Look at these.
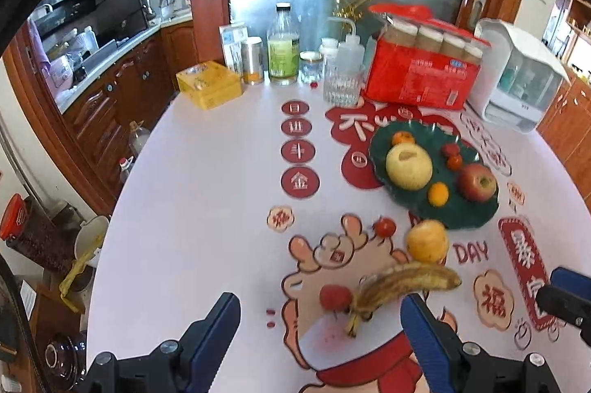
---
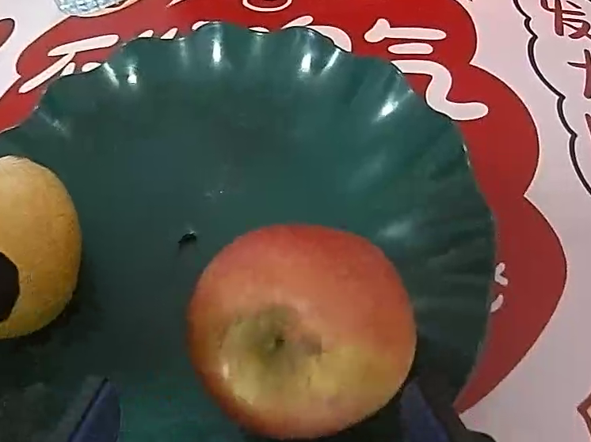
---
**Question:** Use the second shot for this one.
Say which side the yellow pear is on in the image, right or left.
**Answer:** Left

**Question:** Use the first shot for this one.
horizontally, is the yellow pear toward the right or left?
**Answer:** Right

